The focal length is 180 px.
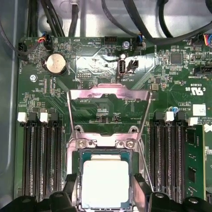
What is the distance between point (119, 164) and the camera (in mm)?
165

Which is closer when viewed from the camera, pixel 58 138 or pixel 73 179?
pixel 73 179

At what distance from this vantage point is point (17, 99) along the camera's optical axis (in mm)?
173

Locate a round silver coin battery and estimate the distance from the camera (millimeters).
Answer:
(55, 65), 172 millimeters

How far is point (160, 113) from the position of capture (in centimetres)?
16.3

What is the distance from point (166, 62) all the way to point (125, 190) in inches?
5.25

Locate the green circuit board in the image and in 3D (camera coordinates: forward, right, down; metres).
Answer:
(175,84), at (0.182, 0.071, -0.022)

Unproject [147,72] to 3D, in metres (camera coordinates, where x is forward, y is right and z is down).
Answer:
(0.182, 0.042, -0.034)

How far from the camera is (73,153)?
0.170m

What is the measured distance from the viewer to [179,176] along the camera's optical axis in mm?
172

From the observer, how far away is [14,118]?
169 millimetres

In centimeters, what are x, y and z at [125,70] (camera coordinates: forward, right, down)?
(16.8, 1.8, -3.3)

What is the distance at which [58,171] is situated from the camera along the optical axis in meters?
0.168

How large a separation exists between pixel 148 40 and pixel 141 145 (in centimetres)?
10.1

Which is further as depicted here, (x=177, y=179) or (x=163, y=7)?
(x=163, y=7)

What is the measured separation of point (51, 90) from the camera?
0.175m

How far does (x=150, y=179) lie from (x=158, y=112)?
0.066m

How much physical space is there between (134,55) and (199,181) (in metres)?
0.129

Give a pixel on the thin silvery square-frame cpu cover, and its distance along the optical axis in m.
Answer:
(109, 92), 0.178 m

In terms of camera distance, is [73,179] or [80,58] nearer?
[73,179]
